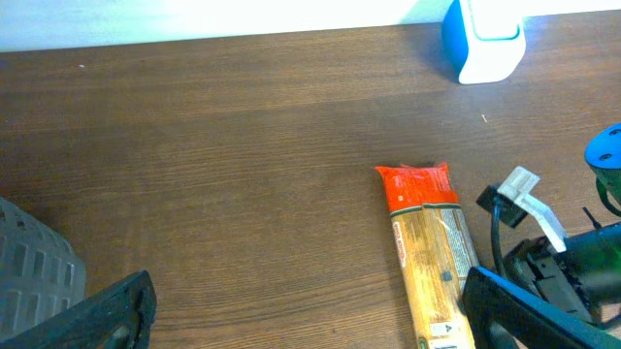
Q1. Is the grey basket at pixel (42, 268) located on the left relative to the gripper in this image? (Y/N)
A1. Y

Q2. How much more must the gripper move forward for its fingers to be level with the grey basket at pixel (42, 268)? Reply in plain English.
A2. I'd say 127 mm.

